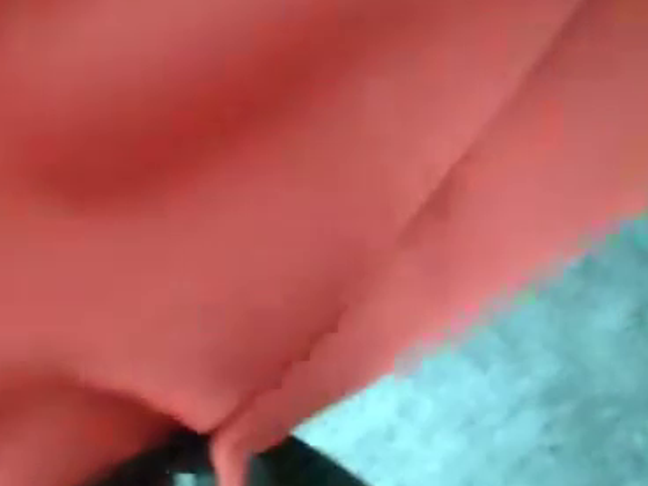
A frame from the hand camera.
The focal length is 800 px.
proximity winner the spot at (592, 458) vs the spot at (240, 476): spot at (240, 476)
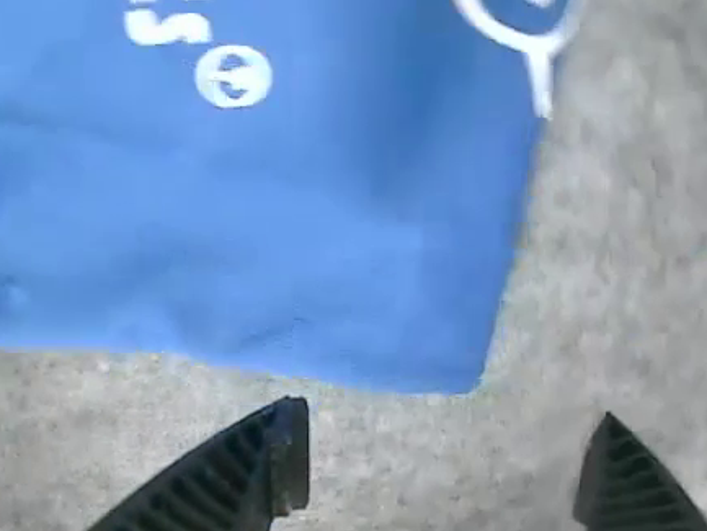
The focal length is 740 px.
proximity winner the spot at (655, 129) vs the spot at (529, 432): spot at (655, 129)
